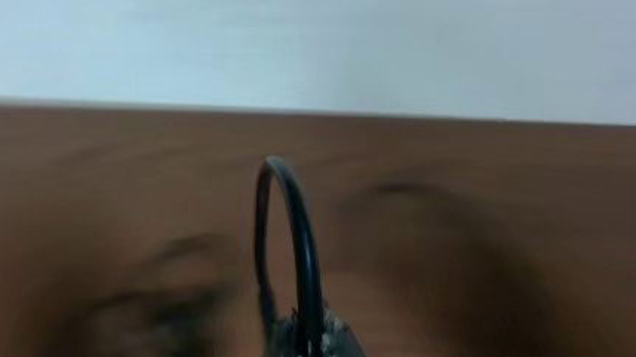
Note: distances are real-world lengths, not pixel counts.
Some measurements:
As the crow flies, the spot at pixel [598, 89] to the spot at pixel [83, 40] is 23.6 inches.
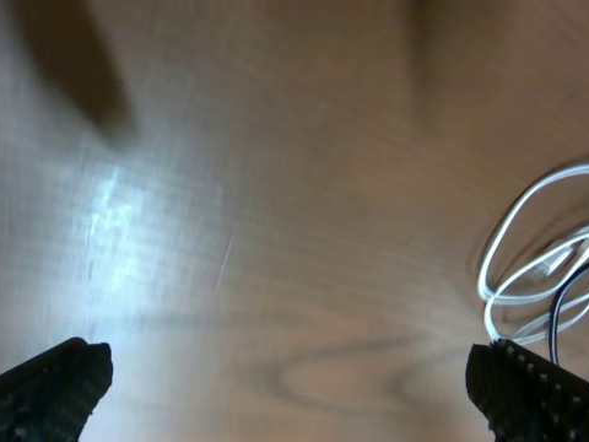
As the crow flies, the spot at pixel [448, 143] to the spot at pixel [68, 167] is 5.6 inches.
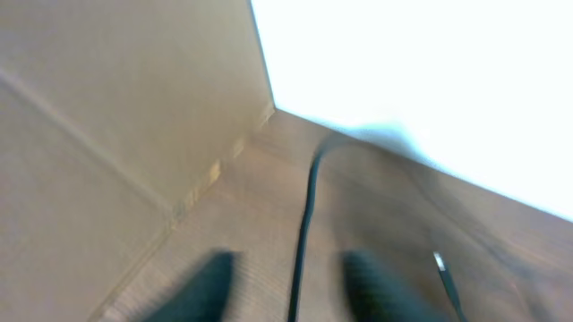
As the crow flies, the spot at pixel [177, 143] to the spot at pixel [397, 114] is 10.2 inches.
